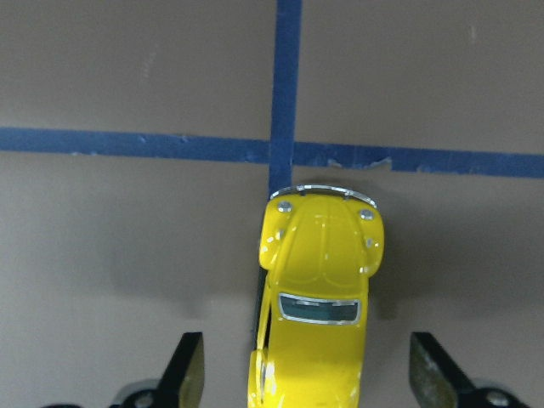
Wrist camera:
Input: Where in the image can you see the yellow beetle car?
Output: 319,280
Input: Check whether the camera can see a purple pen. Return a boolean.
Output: False
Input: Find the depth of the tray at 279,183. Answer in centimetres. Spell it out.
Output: Not found.
